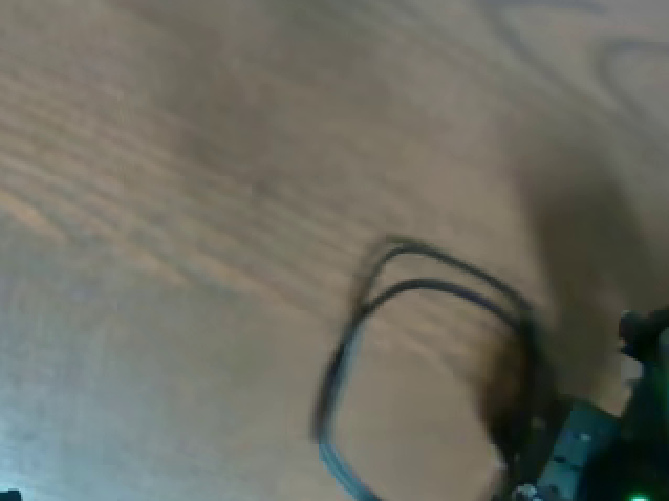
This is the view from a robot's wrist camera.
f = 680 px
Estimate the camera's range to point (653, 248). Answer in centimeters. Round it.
50 cm
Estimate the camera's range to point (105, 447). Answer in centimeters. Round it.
36 cm
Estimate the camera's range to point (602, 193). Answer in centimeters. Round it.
49 cm
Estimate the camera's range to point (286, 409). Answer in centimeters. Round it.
40 cm
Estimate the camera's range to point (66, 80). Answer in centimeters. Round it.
38 cm
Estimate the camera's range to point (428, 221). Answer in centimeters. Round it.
45 cm
